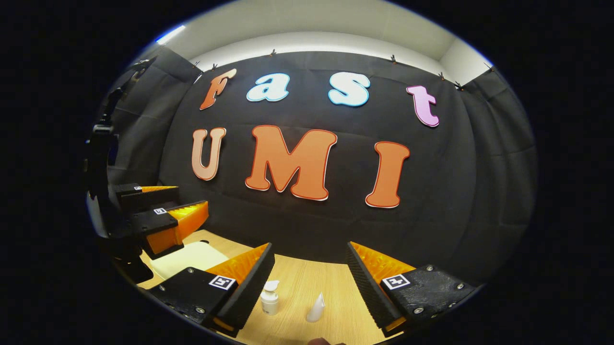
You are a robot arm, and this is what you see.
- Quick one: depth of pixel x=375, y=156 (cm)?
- 54 cm
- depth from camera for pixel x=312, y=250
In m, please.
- 0.60 m
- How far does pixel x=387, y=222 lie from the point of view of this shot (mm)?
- 540 mm
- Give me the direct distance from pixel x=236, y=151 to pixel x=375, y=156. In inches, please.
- 22 in
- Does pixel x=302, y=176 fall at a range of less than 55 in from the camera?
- Yes
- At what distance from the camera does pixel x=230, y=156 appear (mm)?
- 614 mm
